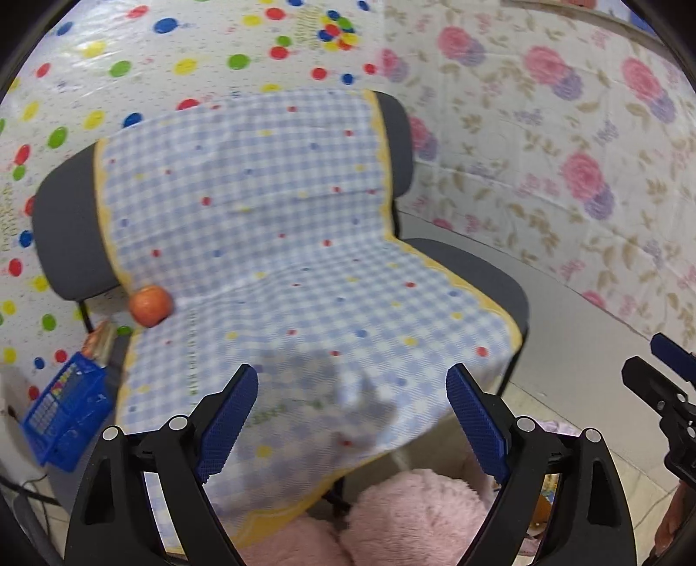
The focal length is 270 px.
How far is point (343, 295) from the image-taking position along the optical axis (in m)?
0.419

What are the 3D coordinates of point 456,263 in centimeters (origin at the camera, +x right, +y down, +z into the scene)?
(20.6, -6.5, 48.6)

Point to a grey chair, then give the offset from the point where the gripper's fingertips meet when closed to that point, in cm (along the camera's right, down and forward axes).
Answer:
(479,270), offset (24.0, -8.3, 32.7)

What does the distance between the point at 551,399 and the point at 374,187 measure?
837 millimetres

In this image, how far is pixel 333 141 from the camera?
18.31 inches

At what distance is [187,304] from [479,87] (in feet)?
2.729

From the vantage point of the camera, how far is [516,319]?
0.359 metres

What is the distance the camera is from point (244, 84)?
0.425m

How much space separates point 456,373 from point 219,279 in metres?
0.470

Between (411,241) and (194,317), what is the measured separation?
46.2 centimetres

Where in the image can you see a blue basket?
[65, 418]

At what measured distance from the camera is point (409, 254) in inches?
20.90

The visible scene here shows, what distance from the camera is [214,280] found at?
46.0 centimetres

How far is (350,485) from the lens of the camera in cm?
56.4

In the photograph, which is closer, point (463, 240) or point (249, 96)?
point (249, 96)

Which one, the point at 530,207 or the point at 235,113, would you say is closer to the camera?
the point at 235,113

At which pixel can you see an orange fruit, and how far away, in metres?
(150,306), 0.367 metres

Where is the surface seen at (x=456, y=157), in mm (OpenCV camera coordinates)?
(292, -382, 627)

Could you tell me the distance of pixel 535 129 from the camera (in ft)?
1.374

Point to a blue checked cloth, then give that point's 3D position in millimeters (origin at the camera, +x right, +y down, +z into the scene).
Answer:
(279, 244), at (-138, -102, 505)

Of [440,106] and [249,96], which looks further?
[440,106]
